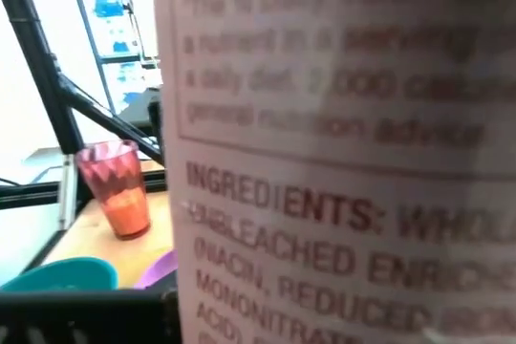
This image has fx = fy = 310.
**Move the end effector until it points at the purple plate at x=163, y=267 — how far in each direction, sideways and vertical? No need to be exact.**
173 mm left / 224 mm down

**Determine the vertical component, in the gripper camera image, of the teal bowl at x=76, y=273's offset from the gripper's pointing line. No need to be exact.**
203 mm down

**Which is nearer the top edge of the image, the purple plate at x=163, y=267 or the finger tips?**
the finger tips

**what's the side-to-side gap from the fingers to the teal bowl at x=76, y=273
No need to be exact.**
269 mm left

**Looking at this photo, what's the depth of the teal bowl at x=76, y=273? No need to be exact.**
396 mm

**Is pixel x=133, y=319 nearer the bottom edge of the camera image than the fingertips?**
yes

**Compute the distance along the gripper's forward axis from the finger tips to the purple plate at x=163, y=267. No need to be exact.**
270 mm

